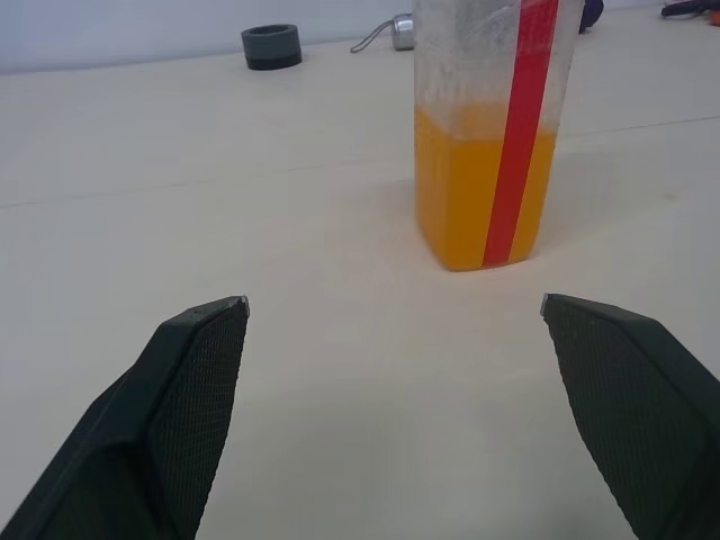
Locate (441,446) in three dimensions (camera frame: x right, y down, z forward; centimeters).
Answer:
(2.3, 5.0, 12.8)

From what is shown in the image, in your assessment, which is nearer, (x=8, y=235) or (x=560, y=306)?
(x=560, y=306)

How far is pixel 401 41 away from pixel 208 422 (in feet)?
1.663

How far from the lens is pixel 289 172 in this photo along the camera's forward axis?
27.9 centimetres

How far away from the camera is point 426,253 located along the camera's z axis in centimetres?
20.7

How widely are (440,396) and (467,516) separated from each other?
0.040 meters

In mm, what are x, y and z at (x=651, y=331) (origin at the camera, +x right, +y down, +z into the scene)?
(48, 10, 73)

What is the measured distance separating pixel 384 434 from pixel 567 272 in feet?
0.364

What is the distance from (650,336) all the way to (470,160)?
0.110 metres

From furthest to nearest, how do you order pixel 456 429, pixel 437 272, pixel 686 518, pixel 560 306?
pixel 437 272 > pixel 456 429 > pixel 560 306 > pixel 686 518

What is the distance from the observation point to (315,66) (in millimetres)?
470

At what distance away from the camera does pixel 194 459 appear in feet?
0.227

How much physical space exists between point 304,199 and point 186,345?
0.188 m

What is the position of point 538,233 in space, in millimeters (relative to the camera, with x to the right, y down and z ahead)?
(84, -19, 211)

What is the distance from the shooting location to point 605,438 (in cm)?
7.9

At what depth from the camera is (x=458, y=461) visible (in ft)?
0.399

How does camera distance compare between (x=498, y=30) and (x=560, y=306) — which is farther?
(x=498, y=30)

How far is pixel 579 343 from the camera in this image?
8.8 centimetres

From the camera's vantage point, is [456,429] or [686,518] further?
[456,429]

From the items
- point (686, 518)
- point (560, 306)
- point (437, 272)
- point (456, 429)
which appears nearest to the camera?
point (686, 518)

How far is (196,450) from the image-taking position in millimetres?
70

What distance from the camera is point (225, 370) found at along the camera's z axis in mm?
85

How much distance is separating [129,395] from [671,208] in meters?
0.247
